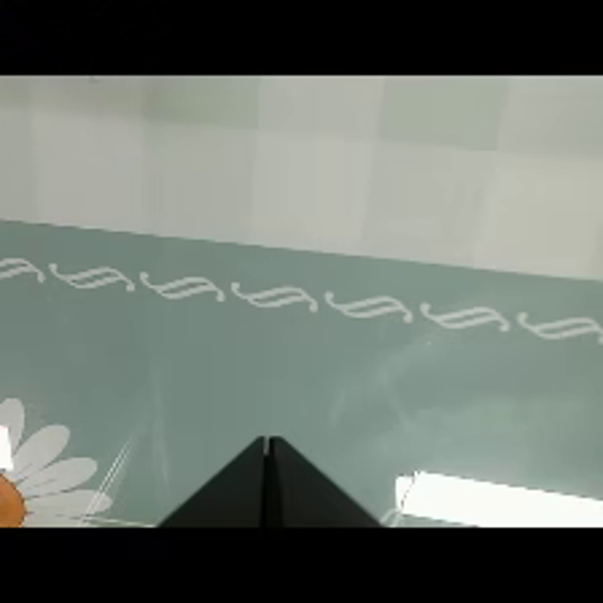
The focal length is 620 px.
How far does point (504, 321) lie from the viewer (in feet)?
0.792

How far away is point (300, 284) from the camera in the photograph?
244 mm

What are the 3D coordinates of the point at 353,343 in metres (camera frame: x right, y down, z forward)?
(0.038, 0.003, 0.253)

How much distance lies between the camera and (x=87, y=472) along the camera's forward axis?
0.294 m

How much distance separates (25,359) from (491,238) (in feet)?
0.652

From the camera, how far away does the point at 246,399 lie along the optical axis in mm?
269

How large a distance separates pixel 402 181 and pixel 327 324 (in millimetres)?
63

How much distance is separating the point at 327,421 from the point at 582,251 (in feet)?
0.394

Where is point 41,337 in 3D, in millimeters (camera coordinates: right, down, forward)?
(-95, 1, 265)

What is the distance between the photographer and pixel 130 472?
0.291m

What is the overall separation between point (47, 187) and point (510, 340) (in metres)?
0.190

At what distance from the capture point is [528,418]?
0.257m

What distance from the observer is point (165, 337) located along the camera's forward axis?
26.0 cm

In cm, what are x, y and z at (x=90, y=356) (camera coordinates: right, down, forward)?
(-7.4, 0.9, 26.7)

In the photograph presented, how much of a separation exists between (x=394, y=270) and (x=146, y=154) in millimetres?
103

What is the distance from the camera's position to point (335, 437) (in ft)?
0.895

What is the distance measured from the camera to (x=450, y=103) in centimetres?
21.0

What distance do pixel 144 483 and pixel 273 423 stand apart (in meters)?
0.071
